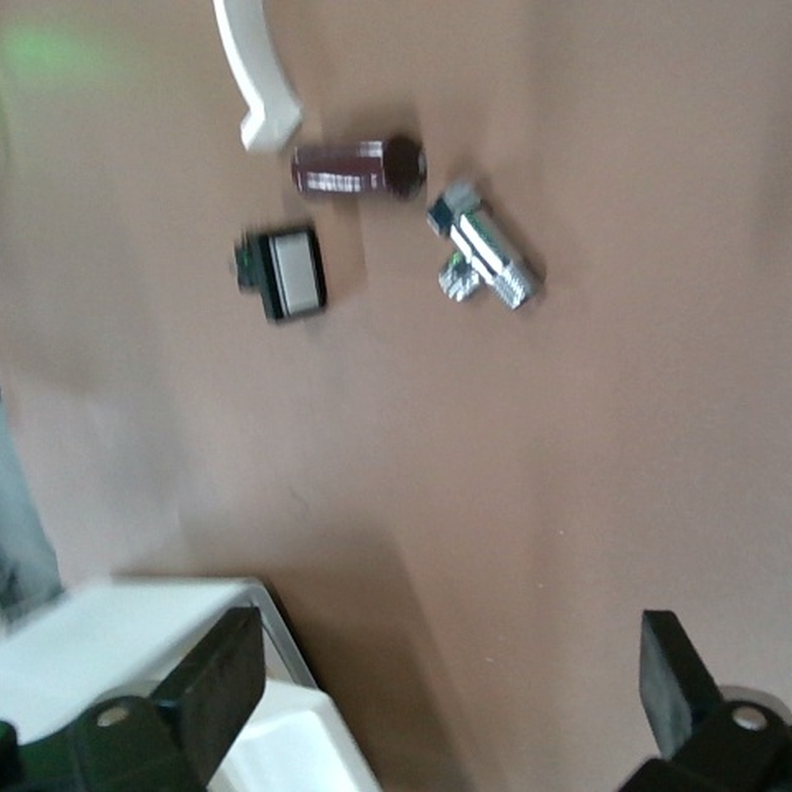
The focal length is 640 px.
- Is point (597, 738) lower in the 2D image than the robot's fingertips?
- Yes.
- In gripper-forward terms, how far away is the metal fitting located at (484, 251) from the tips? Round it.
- About 0.12 meters.
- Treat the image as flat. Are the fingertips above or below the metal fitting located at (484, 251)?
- Below.
